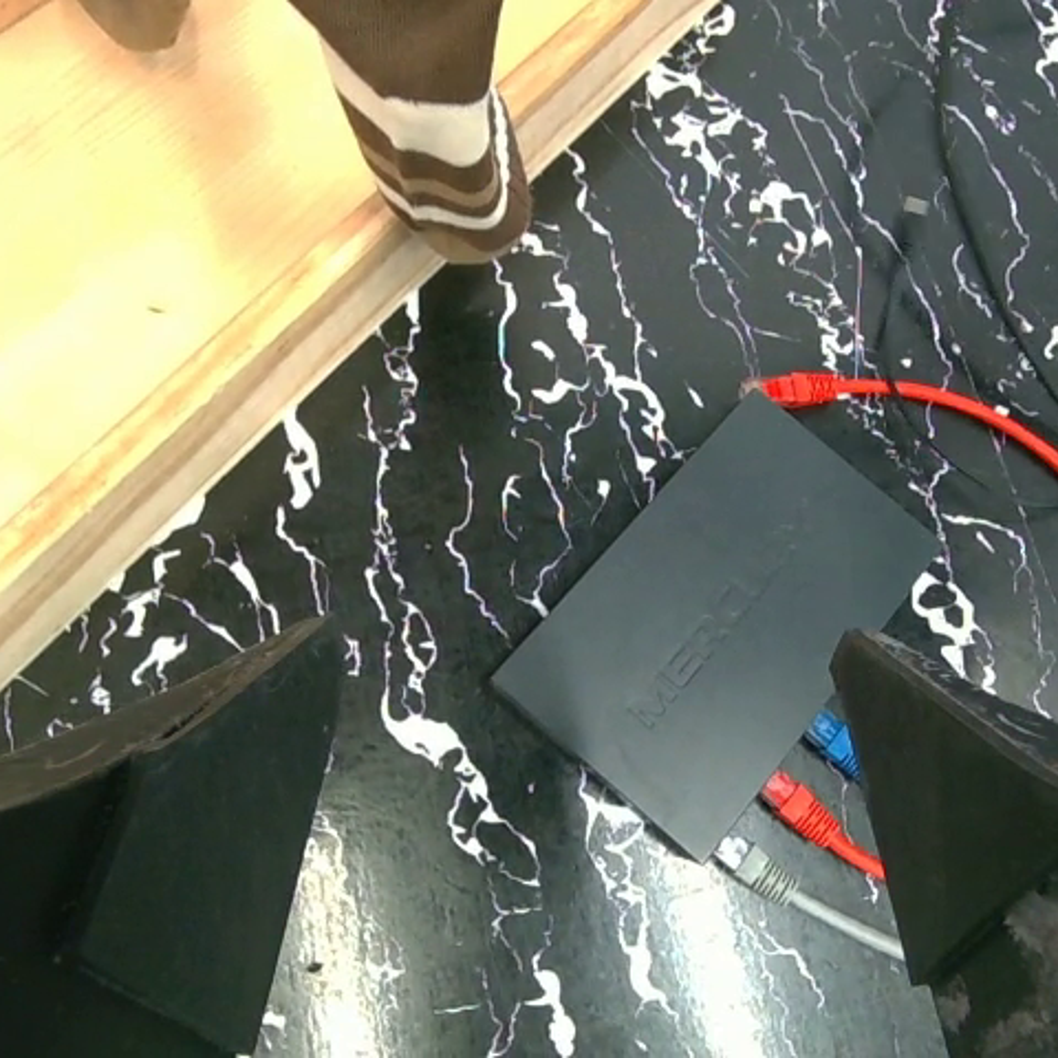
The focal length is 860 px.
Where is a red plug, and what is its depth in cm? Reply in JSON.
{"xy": [792, 803], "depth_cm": 31.4}
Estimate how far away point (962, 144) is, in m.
0.434
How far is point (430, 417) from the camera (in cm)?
35.8
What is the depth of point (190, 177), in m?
0.373
